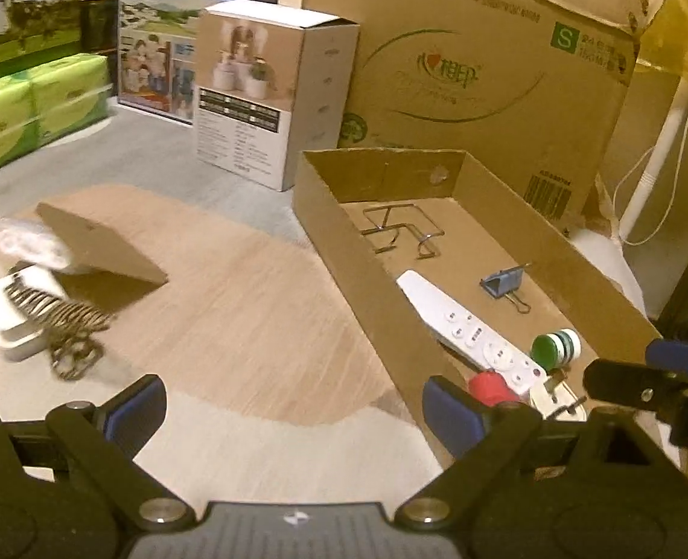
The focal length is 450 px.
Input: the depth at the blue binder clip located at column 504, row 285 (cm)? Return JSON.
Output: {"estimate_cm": 40.4}
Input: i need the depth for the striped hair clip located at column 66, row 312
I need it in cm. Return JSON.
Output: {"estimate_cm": 24.4}
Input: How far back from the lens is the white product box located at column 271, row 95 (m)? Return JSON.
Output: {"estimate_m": 0.416}
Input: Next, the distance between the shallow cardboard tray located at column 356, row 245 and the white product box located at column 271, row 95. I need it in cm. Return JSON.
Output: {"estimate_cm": 19.6}
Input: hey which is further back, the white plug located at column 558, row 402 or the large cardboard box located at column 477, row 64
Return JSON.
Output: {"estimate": "large cardboard box"}
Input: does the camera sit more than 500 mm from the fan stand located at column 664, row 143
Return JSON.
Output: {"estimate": true}
